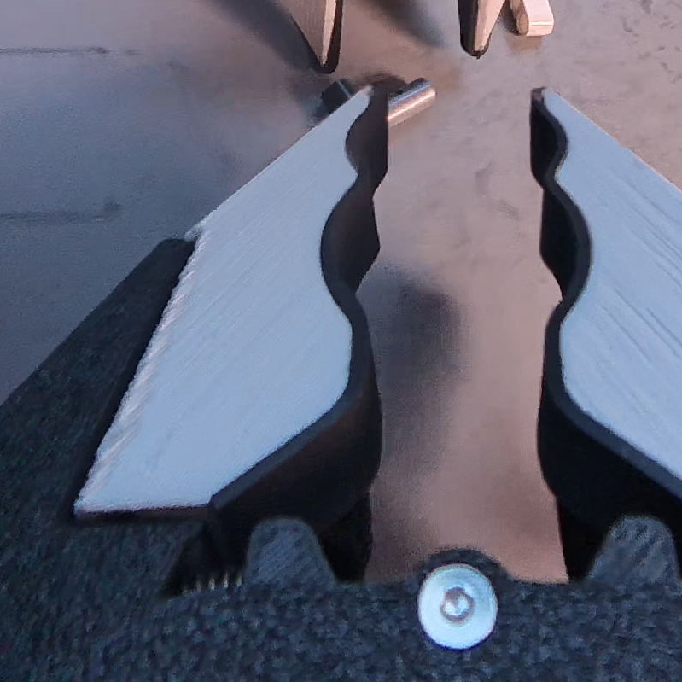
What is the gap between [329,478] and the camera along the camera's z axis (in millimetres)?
77

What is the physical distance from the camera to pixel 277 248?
9.4 cm

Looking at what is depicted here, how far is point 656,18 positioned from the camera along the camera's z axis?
0.596 feet

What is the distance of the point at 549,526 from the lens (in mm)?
160

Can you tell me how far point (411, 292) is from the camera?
6.33 inches

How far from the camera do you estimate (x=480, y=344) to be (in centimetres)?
16.2

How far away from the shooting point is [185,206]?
15.5 centimetres

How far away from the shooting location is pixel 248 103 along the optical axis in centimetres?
16.0
